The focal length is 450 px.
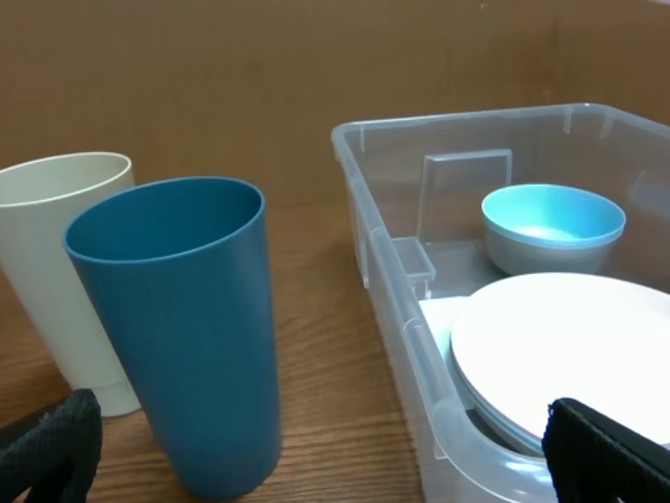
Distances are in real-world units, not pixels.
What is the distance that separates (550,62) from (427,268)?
346mm

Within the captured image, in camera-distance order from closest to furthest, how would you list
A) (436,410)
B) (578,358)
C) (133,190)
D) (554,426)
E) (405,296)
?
(554,426)
(436,410)
(405,296)
(133,190)
(578,358)

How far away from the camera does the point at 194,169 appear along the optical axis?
1.915 ft

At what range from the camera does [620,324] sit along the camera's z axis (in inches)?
12.96

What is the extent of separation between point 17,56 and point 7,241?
0.383m

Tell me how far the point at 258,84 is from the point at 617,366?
0.464 m

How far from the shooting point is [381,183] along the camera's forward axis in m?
0.465

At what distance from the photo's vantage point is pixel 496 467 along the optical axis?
125mm

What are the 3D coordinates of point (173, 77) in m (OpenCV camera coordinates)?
(-0.190, -0.205, 0.529)

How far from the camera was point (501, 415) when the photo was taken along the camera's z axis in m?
0.259

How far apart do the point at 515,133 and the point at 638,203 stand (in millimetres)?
128

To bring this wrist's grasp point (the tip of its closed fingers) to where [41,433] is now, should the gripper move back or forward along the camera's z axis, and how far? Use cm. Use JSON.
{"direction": "back", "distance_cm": 2.1}

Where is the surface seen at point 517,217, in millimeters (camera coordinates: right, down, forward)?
(179, -34, 449)

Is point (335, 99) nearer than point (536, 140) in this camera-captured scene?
No

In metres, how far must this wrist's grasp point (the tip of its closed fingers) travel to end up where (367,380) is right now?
0.248

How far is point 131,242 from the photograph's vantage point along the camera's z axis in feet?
0.780

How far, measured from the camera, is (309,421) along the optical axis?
305 mm

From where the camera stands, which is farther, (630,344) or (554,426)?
(630,344)

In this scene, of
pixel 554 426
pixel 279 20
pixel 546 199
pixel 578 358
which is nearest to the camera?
pixel 554 426

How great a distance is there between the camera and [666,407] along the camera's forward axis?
0.885ft

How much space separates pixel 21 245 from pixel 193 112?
35.5 centimetres

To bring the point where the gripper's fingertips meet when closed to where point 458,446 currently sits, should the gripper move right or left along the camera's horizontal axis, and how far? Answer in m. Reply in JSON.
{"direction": "right", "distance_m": 0.039}

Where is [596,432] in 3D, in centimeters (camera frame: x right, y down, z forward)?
(4.6, 3.2, 7.9)

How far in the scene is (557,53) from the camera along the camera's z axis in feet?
1.901

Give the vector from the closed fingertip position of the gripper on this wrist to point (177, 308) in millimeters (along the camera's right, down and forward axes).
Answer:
(-60, -11, 85)

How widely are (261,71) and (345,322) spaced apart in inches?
12.82

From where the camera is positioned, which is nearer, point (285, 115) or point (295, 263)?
point (295, 263)
